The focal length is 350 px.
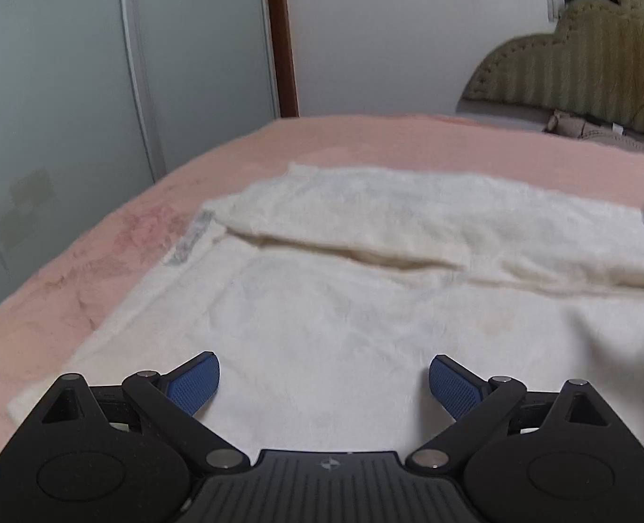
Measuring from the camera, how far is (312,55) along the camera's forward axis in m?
1.362

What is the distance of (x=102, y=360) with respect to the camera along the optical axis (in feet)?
0.487

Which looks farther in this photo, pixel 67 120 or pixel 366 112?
pixel 366 112

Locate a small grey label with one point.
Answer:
(189,238)

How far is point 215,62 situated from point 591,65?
4.727ft

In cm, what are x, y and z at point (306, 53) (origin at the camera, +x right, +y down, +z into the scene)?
(-7.1, -92.2, 136.1)

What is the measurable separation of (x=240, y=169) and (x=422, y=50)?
1182mm

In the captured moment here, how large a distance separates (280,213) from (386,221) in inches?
3.02

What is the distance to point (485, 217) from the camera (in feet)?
0.847

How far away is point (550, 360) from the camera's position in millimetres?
152

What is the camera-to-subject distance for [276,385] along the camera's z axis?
0.149m

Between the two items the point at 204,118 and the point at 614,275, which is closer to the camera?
the point at 614,275

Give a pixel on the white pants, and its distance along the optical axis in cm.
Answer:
[333,312], 18.6 cm

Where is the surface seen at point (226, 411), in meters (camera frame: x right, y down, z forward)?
(-0.042, 0.064, 0.139)

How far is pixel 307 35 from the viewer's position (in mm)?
1315

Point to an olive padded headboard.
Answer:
(615, 62)

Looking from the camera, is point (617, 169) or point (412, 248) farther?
point (617, 169)

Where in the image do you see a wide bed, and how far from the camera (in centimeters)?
[380,146], 51.2 centimeters

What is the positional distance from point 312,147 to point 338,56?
1.092 metres

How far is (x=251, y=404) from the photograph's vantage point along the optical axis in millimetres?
141

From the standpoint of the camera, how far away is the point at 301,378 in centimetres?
15.2
